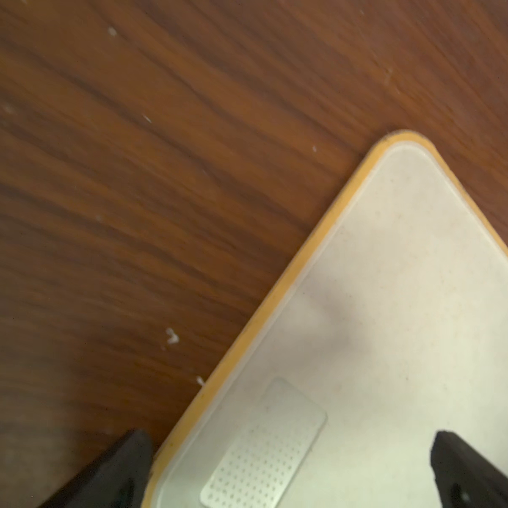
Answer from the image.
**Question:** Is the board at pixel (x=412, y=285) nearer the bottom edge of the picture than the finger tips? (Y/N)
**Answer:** N.

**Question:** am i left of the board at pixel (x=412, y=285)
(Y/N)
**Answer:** Y

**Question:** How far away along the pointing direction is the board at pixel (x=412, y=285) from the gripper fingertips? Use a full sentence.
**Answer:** The remaining forward travel before the fingers are even with the board at pixel (x=412, y=285) is 5.7 centimetres.

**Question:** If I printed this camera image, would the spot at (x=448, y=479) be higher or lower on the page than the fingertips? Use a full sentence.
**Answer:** In the camera image, the spot at (x=448, y=479) appears lower than the fingertips.

